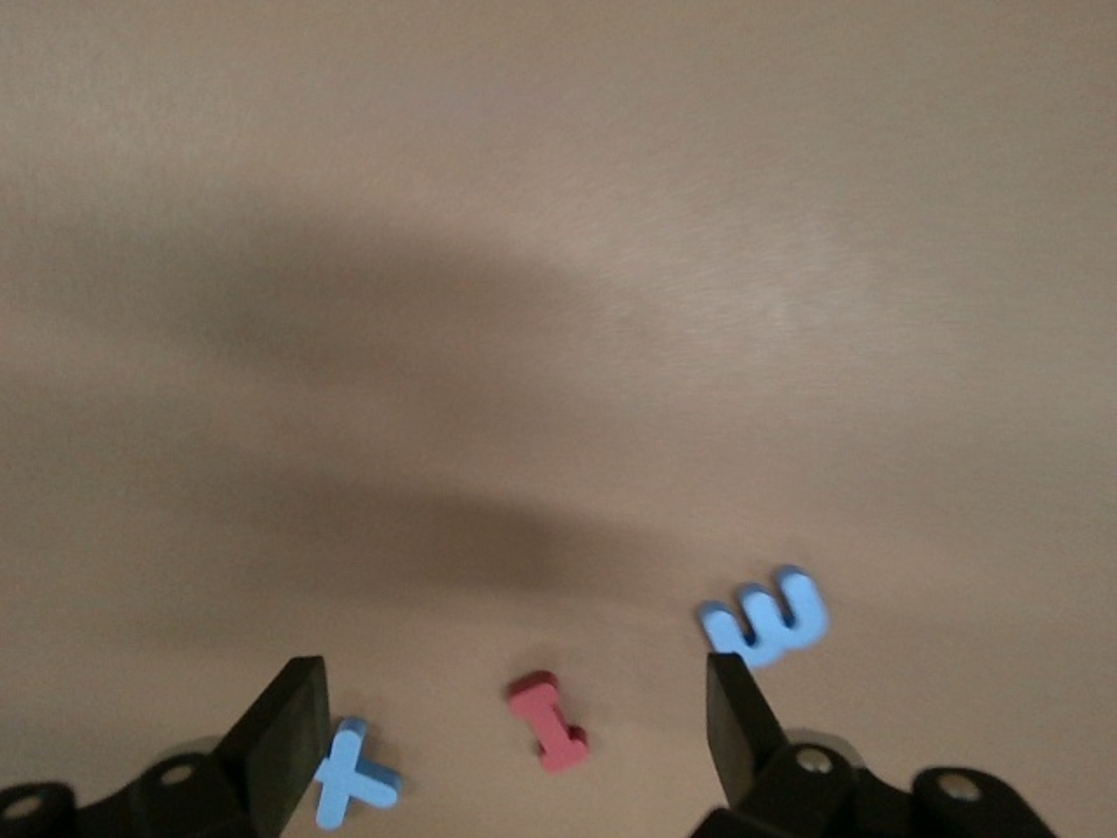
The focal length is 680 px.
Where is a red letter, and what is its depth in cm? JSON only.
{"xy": [550, 718], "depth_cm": 22.9}
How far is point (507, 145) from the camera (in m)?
0.197
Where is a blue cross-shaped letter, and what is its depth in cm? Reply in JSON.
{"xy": [353, 774], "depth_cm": 22.7}
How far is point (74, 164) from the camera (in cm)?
19.3
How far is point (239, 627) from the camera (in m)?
0.225
